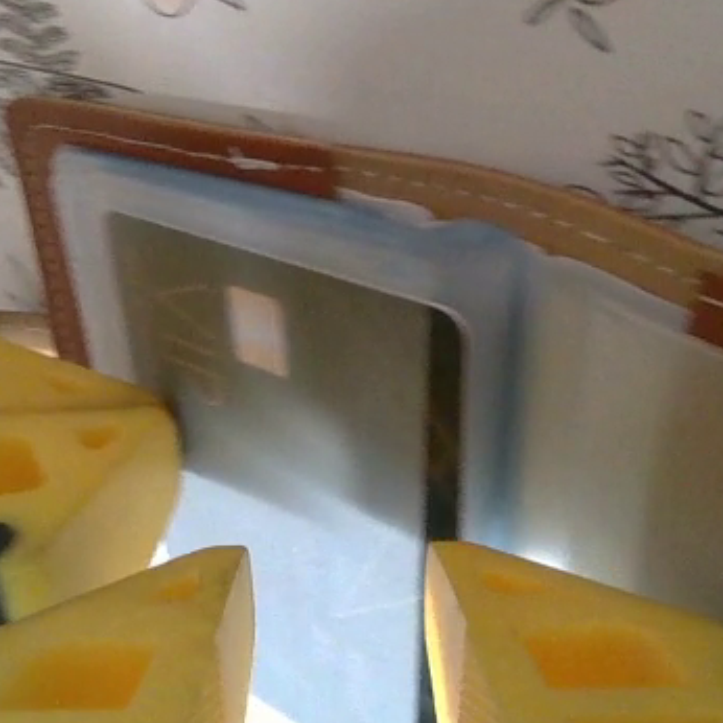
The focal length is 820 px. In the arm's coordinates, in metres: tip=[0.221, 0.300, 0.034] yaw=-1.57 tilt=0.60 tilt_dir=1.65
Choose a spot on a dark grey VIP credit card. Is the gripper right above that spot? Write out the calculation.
Dark grey VIP credit card: at (312, 385)
Going straight down, the gripper lands at: (378, 533)
Gap right in the image ≈ -0.009 m
Gap up in the image ≈ 0.018 m
Image right, in the arm's axes = (cos(yaw), sin(yaw)) = (cos(-1.57), sin(-1.57)) = (0.001, -1.000)
Image up, in the arm's axes = (-sin(yaw), cos(yaw)) = (1.000, 0.001)
Move = gap right × image right + gap up × image up = -0.009 × (0.001, -1.000) + 0.018 × (1.000, 0.001) = (0.018, 0.009) m
New position = tip + move = (0.221, 0.300) + (0.018, 0.009) = (0.239, 0.309) m
Length of the move = √(0.018² + 0.009²) = 0.02012 m
Lined up (within 0.02 m)? 0.02012 ≥ 0.02, so no
